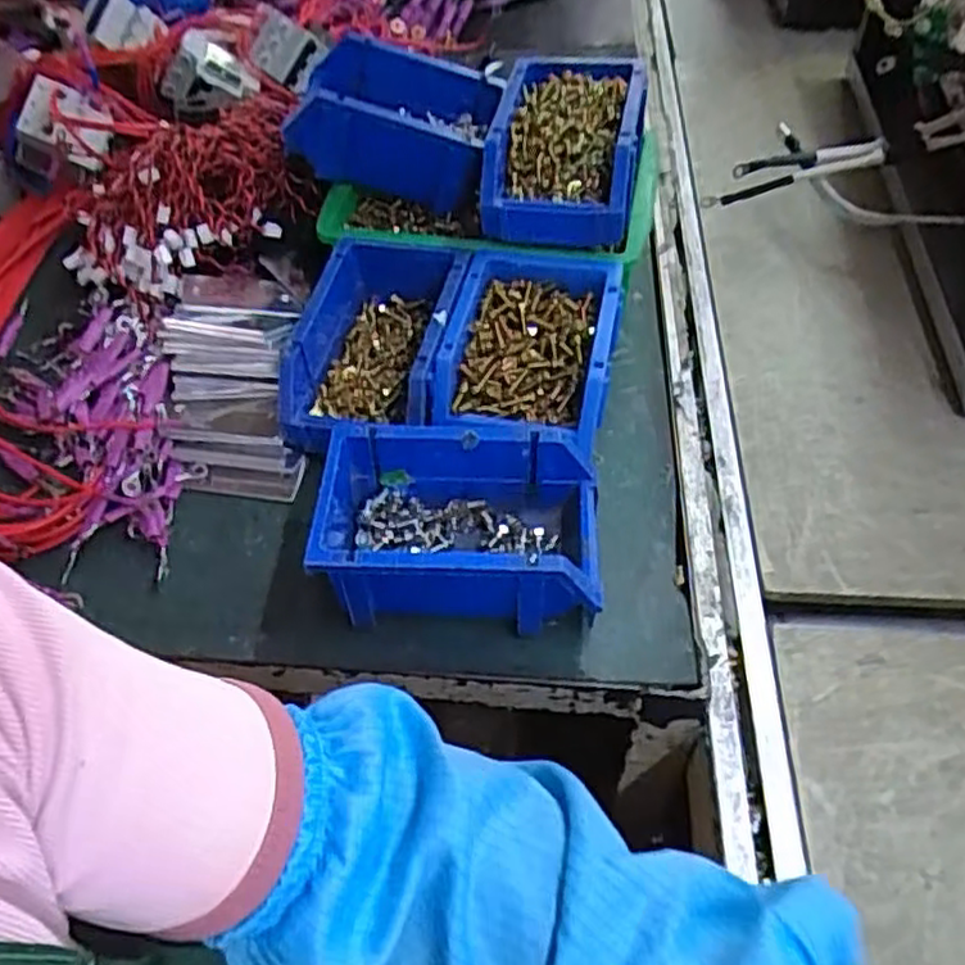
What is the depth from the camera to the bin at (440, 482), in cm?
50.6
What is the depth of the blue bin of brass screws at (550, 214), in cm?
64.3
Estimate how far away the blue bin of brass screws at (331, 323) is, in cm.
60.2
